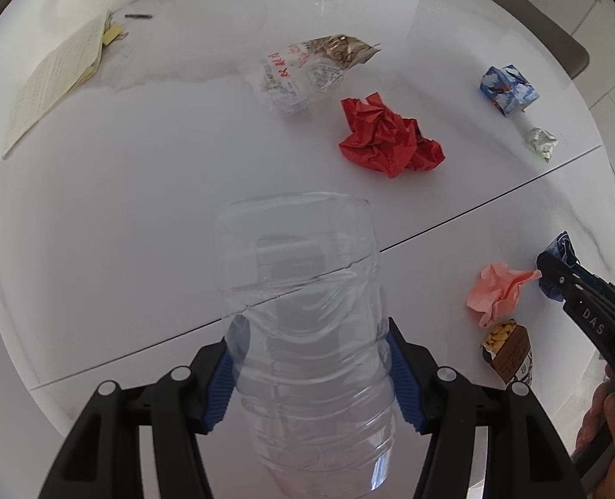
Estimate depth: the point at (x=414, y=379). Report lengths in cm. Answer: Roughly 7.4 centimeters.
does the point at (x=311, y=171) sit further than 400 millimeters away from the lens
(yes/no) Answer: No.
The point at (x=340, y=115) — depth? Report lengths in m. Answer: Roughly 0.202 meters.
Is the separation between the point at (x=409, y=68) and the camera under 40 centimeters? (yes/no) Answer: Yes.
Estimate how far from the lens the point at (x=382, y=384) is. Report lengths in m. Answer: Roughly 0.091 meters.
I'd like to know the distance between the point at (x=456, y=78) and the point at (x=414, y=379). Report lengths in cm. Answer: Roughly 31.0 centimeters.
